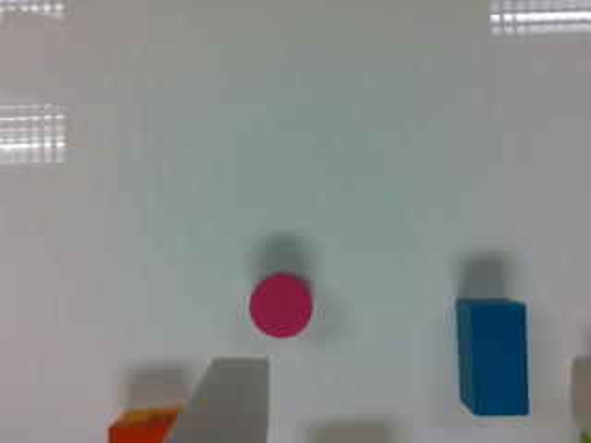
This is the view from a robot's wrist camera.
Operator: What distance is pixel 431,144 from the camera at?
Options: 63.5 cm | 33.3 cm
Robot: 33.3 cm
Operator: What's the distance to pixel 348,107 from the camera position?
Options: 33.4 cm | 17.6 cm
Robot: 33.4 cm
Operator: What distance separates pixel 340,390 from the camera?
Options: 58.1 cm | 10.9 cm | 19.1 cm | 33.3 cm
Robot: 33.3 cm
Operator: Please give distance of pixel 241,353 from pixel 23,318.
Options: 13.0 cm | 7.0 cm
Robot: 13.0 cm
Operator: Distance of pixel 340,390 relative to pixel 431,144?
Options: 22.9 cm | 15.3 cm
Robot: 15.3 cm
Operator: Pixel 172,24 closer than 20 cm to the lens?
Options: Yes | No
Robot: No
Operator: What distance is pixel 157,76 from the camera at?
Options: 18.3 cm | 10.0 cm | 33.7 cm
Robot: 33.7 cm
